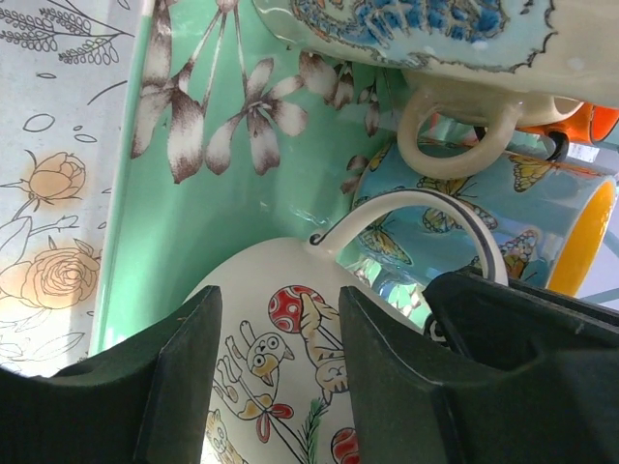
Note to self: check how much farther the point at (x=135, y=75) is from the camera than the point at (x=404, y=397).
Approx. 6.5 cm

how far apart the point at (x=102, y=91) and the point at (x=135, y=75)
Approx. 1.9 cm

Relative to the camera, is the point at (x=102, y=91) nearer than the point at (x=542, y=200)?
Yes

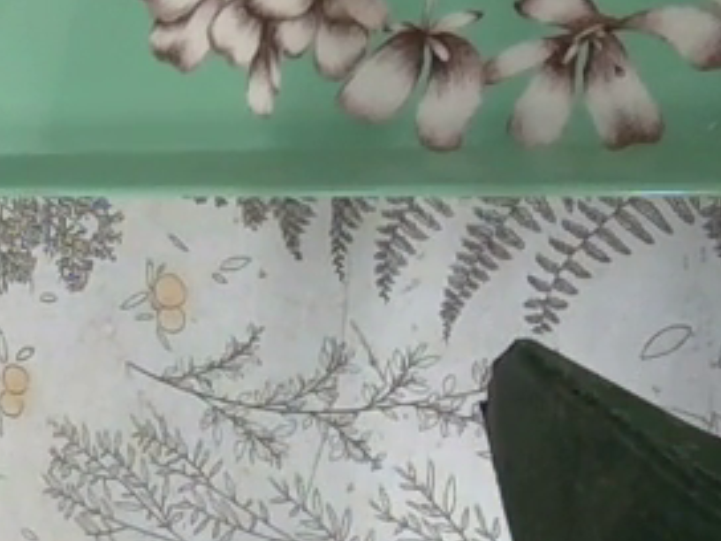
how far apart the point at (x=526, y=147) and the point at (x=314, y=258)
Approx. 6.2 cm

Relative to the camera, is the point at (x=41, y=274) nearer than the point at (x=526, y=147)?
No

